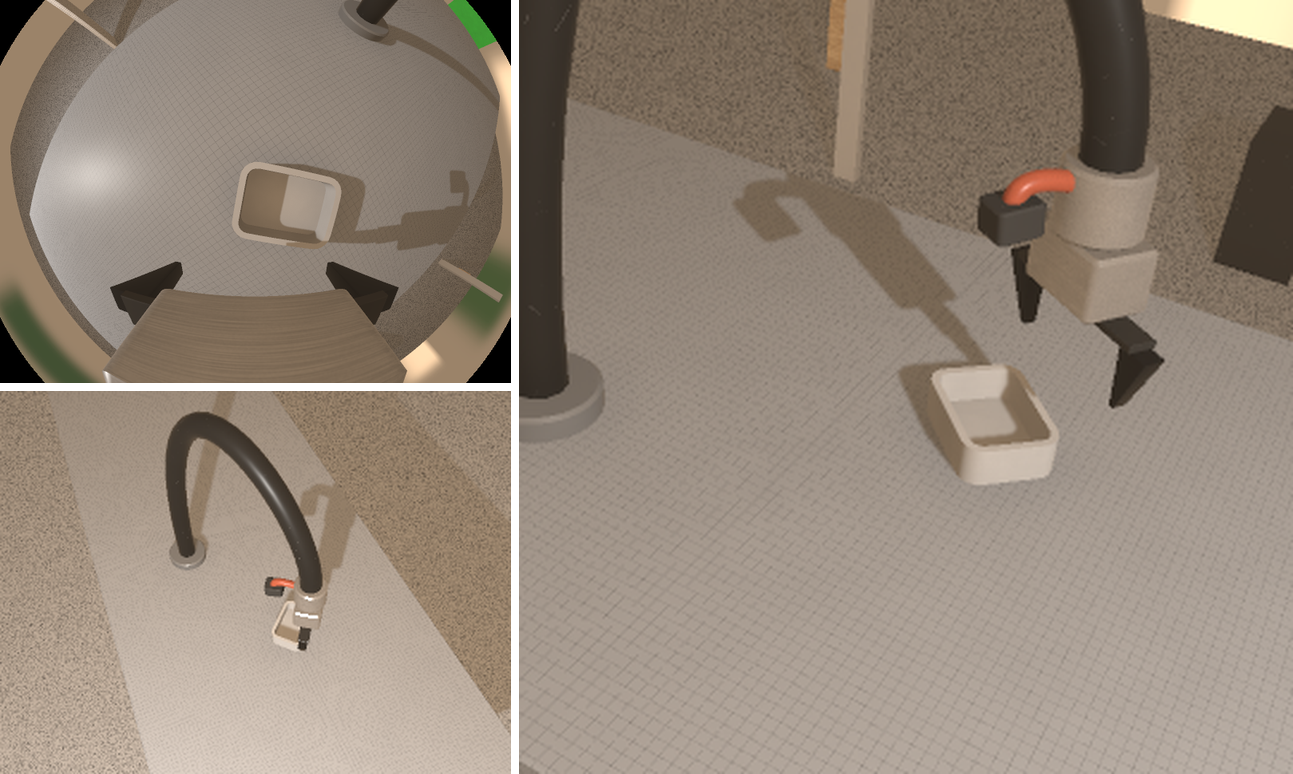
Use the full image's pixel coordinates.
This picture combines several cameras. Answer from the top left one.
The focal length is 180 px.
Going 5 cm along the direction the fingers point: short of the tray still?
Yes.

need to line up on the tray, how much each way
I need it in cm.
3 to the right, 3 up

